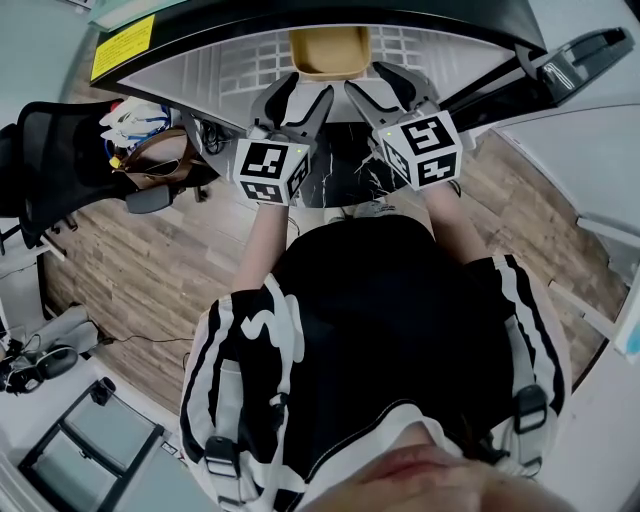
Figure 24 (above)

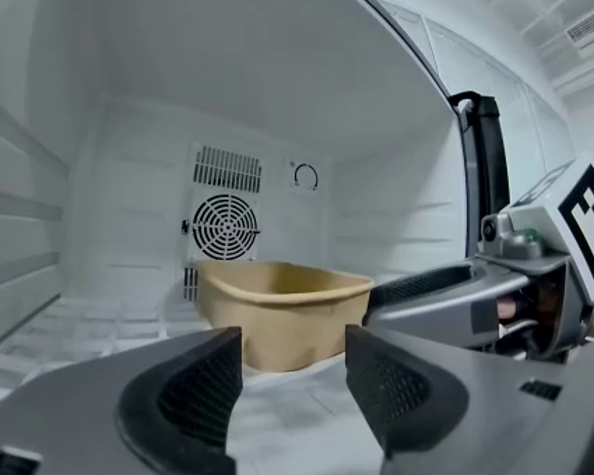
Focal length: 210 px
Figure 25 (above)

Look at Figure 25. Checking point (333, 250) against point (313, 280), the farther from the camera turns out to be point (333, 250).
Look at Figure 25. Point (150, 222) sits 203mm from the camera.
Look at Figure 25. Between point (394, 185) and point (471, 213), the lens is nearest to point (471, 213).
